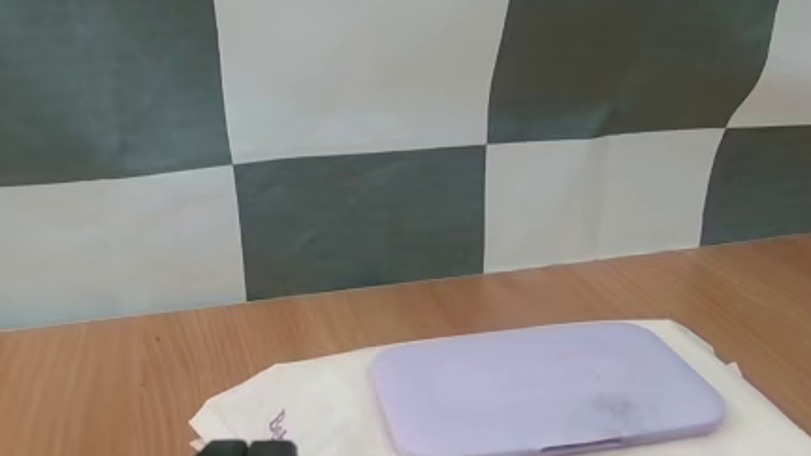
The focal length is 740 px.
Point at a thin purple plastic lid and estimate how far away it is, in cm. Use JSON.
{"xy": [572, 387], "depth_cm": 23.8}
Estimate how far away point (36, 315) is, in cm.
43.8
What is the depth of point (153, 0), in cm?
37.2
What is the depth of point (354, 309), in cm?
44.1
